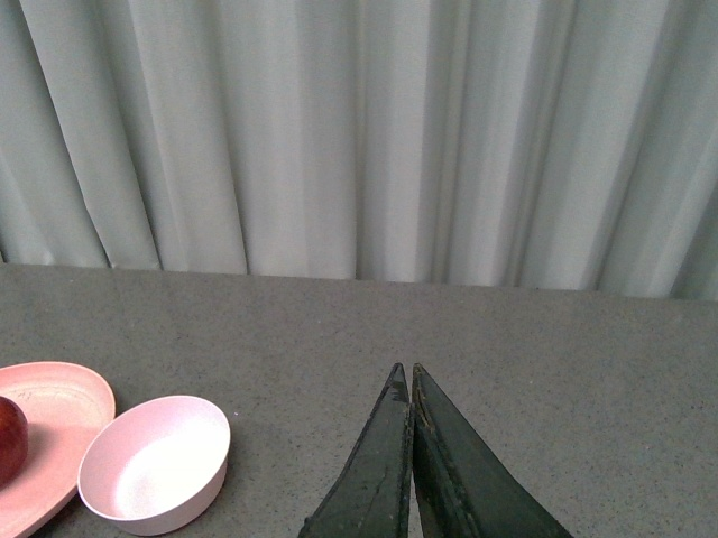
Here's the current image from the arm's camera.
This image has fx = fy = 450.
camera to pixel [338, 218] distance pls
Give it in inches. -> about 26.1 in
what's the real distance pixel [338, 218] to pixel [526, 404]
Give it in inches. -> about 14.1 in
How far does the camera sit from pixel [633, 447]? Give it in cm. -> about 43.7 cm
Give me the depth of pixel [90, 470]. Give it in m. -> about 0.373 m
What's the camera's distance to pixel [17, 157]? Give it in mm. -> about 629 mm
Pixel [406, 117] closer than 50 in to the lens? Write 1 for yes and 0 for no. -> 1
